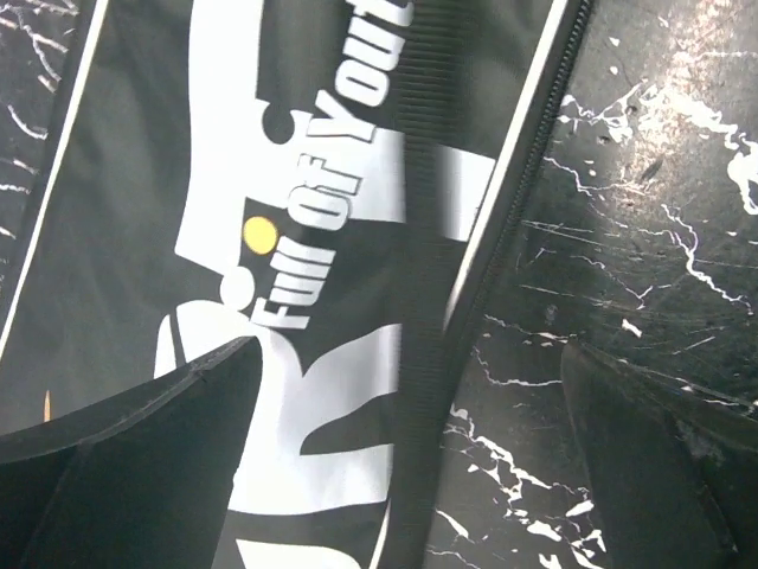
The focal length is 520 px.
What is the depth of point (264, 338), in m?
0.169
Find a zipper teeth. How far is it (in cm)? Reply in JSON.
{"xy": [564, 71], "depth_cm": 16.2}
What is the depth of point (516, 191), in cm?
17.6
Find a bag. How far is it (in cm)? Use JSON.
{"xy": [246, 213], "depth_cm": 16.0}
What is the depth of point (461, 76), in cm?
15.7
